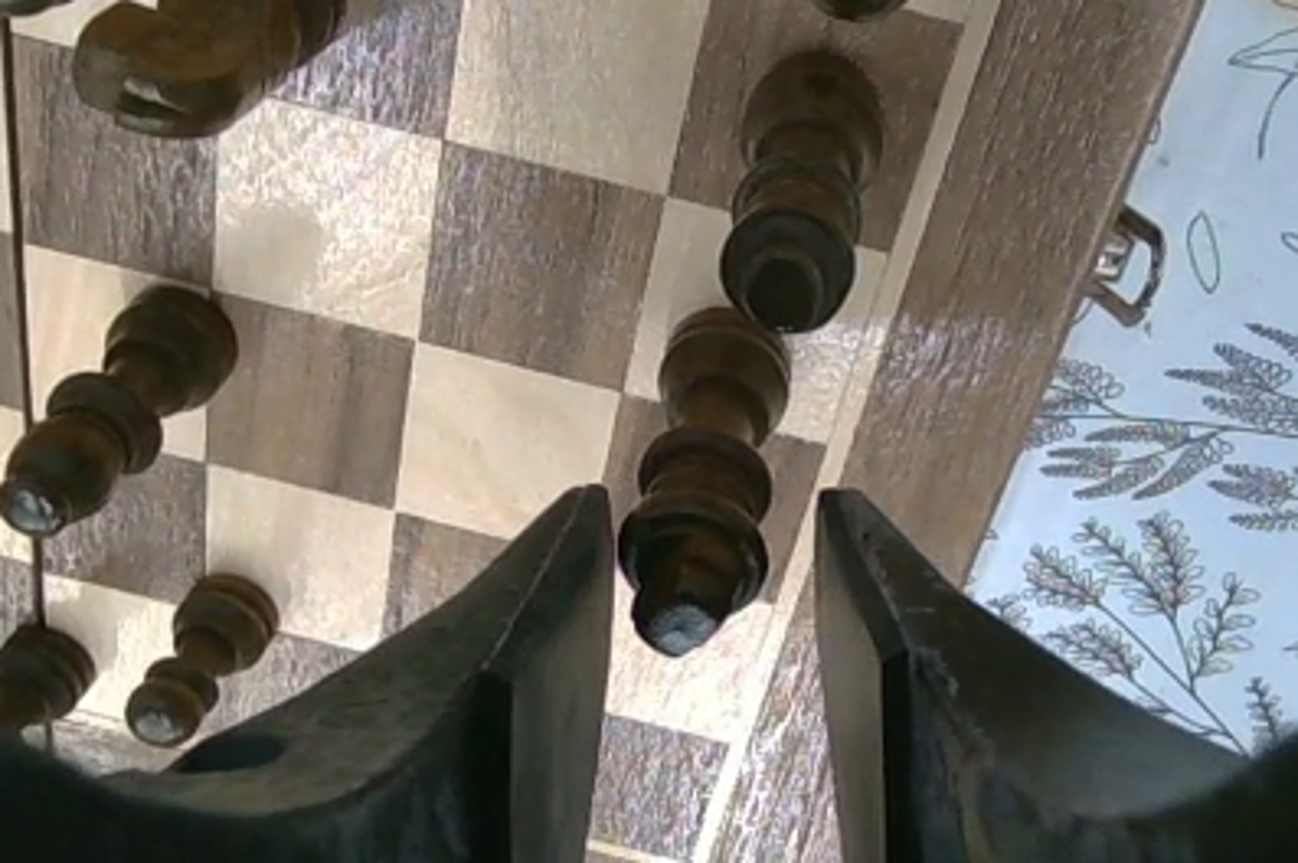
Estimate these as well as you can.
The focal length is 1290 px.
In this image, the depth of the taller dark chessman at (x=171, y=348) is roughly 17.3 cm.
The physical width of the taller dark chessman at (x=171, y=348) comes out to 1.4 cm.
